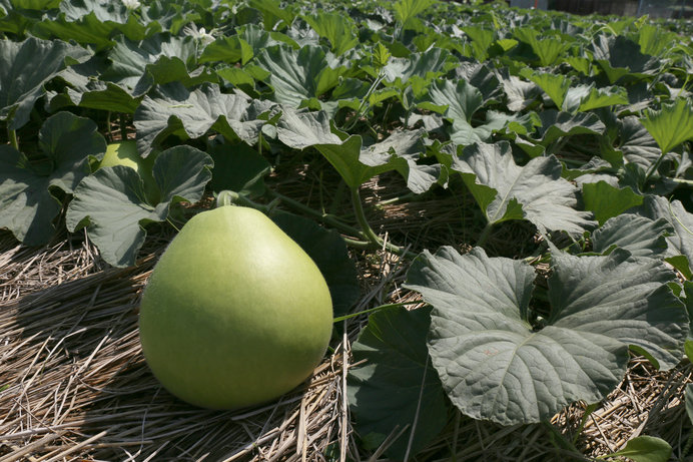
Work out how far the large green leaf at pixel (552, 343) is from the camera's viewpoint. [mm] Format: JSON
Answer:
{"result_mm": 1091}
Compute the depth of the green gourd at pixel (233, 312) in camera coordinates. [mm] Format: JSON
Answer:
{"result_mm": 1096}
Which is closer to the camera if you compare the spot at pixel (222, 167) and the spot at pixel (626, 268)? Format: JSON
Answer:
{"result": "spot at pixel (626, 268)"}
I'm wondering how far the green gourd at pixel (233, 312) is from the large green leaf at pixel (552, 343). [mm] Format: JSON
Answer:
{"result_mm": 405}
